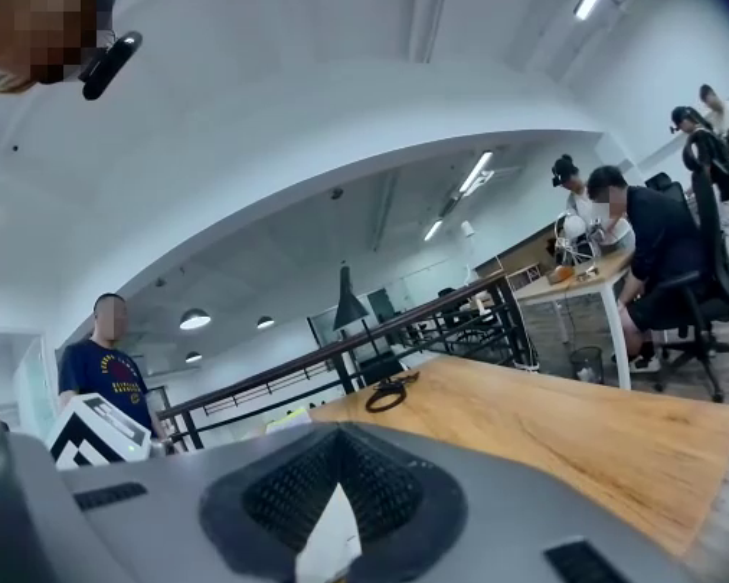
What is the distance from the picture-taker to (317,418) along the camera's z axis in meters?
0.743

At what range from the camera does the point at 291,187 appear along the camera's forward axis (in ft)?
4.804

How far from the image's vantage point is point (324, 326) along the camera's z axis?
6935 millimetres

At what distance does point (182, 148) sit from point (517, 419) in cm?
286.6

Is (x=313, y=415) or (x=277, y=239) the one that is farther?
(x=277, y=239)

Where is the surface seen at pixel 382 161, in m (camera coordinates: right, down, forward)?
(0.160, -1.025, 1.628)

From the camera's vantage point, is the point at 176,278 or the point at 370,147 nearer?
the point at 370,147

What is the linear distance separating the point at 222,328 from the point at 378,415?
700.3cm

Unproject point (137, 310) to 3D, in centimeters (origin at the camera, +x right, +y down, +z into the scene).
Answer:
(-512.1, 28.5, 339.3)

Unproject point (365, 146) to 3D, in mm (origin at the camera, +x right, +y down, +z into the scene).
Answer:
(30, -1144, 1579)

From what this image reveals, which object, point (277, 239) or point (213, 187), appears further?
point (277, 239)

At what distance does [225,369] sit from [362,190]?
6.490 meters

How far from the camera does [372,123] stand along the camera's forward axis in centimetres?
165.8

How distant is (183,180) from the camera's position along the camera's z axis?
57.32 inches

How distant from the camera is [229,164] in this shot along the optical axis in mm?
1502

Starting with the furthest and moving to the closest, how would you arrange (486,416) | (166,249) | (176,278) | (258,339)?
1. (258,339)
2. (176,278)
3. (166,249)
4. (486,416)

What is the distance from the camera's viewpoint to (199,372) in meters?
5.647

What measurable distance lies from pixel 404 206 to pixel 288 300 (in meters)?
4.306

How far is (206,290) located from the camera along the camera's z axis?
4.546 meters

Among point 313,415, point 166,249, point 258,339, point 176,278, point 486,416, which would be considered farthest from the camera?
point 258,339

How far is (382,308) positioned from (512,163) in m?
5.376

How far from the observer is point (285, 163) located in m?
1.514

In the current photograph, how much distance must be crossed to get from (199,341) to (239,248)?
12.294 ft
